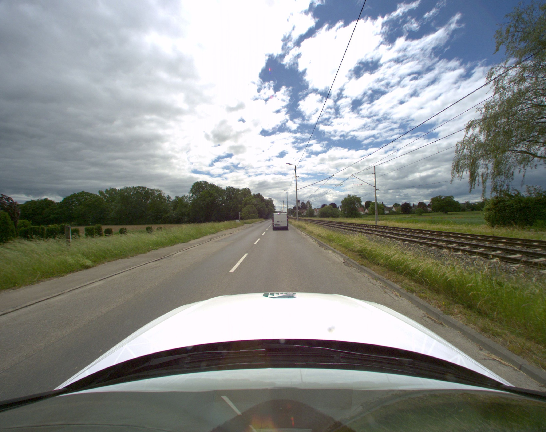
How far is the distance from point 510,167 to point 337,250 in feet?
73.6

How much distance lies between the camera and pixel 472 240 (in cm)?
1098

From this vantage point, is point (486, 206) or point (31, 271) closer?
point (31, 271)

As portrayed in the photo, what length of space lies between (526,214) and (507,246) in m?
13.2

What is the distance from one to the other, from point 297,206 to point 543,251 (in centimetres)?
2321

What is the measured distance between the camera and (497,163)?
14.6 metres

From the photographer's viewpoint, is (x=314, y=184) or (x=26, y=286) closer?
(x=26, y=286)

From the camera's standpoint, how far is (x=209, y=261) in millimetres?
7632

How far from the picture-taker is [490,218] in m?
19.2

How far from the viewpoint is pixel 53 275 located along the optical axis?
20.0ft

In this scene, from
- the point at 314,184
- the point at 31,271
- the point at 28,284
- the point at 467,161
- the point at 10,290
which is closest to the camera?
the point at 10,290

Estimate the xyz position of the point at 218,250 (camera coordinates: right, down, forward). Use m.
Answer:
(-2.90, 1.75, 10.21)

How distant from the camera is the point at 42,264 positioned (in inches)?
250

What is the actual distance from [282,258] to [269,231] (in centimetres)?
1419

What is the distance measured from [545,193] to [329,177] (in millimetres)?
19371

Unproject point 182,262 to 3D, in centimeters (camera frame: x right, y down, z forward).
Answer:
(-349, 175, 756)

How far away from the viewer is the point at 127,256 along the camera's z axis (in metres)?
9.01

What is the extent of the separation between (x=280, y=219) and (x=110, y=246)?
50.7 ft

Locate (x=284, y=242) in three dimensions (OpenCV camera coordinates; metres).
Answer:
(0.48, 1.63, 12.37)

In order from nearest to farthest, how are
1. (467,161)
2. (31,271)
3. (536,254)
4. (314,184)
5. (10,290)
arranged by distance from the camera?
(10,290), (31,271), (536,254), (467,161), (314,184)

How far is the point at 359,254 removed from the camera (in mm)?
7518

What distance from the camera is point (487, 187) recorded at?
1906cm
